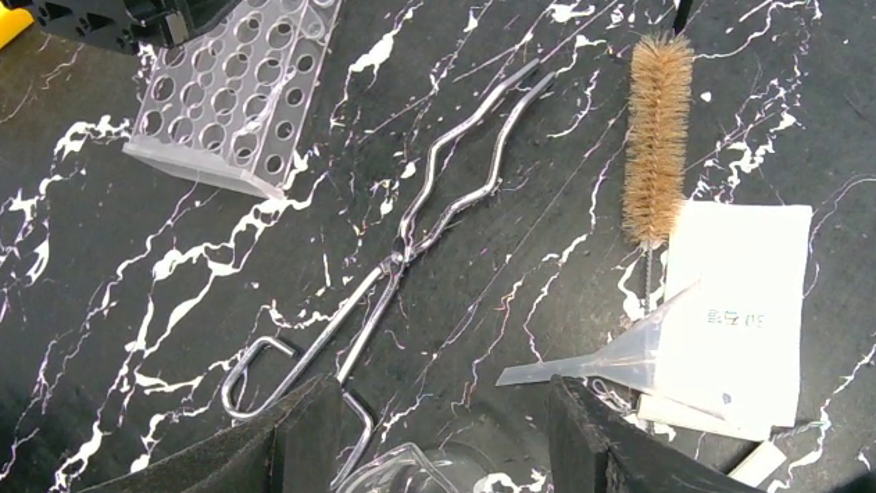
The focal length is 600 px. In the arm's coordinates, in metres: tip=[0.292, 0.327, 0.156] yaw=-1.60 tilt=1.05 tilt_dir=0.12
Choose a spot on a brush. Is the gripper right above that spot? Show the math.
Brush: pixel (660, 67)
Where the gripper would land: (523, 399)
Offset right in the picture ≈ 0.067 m
Offset up in the picture ≈ 0.143 m
Picture right, in the arm's axes = (cos(yaw), sin(yaw)) = (cos(-1.60), sin(-1.60)) = (-0.029, -1.000)
Picture up, in the arm's axes = (-sin(yaw), cos(yaw)) = (1.000, -0.029)
Move = offset right × picture right + offset up × picture up = 0.067 × (-0.029, -1.000) + 0.143 × (1.000, -0.029) = (0.141, -0.071) m
Goal = tip + move = (0.292, 0.327) + (0.141, -0.071) = (0.433, 0.256) m
Length of the move = √(0.141² + (-0.071)²) = 0.158 m
Lined up (within 0.02 m)? 0.158 ≥ 0.02, so no
